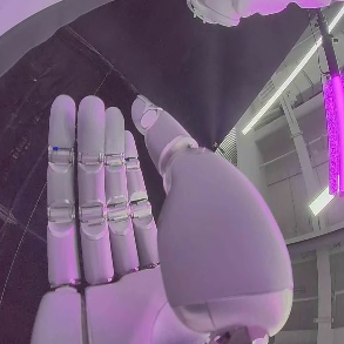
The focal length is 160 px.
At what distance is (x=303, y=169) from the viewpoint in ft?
5.747

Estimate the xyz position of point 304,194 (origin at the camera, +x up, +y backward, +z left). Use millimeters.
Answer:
(-264, -1913, -2003)

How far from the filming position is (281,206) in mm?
2152

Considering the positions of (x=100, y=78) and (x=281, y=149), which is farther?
(x=281, y=149)

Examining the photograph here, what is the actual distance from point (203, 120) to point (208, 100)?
143 millimetres

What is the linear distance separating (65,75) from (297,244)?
2358 millimetres

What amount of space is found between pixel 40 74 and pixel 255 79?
146.6cm

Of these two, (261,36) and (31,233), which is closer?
(31,233)

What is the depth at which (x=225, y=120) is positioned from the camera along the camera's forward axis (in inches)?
51.14

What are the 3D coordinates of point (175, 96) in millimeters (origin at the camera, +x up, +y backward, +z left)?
(436, -1106, -27)

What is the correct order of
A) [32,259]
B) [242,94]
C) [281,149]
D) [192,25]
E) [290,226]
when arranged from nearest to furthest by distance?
[32,259] → [192,25] → [242,94] → [290,226] → [281,149]

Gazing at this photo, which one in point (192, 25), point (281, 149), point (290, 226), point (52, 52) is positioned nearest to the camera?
point (52, 52)

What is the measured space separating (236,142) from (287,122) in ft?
3.455

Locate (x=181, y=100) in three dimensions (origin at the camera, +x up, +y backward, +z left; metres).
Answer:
(0.423, -1.132, -0.071)

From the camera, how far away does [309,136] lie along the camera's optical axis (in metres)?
1.951

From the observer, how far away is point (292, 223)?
1923 mm

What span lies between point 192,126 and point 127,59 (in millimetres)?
654

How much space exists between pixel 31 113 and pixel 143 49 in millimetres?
708

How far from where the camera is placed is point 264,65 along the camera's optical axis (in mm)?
1042

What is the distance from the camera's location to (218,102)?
1194mm

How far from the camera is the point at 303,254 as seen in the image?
4.250 feet

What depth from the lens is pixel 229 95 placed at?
1.168 m

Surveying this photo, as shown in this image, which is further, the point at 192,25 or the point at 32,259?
the point at 192,25
